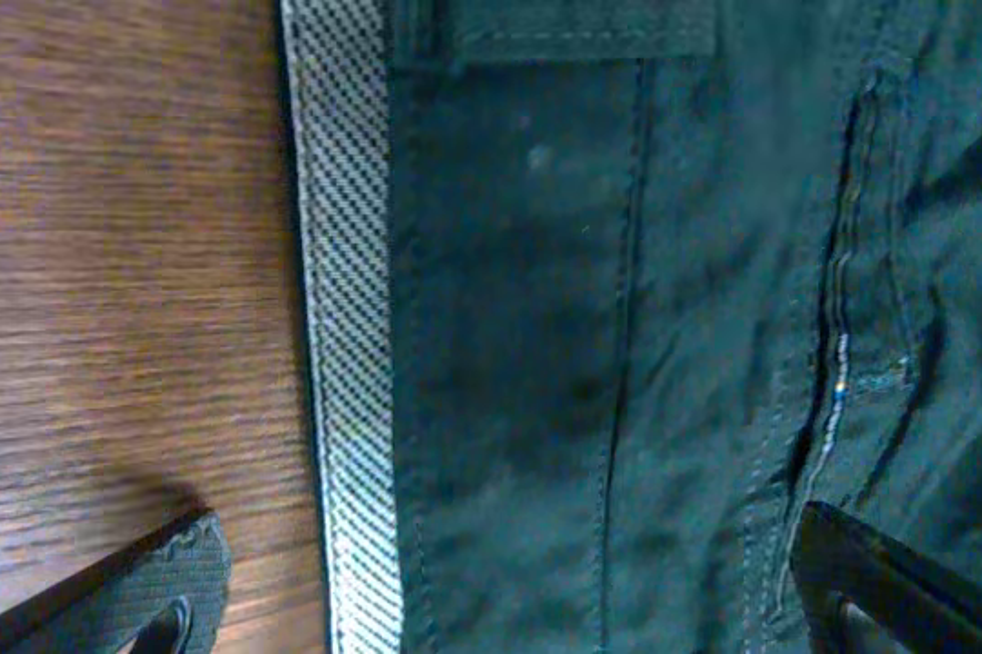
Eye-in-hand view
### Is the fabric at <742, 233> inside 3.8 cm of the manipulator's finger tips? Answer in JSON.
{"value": false}

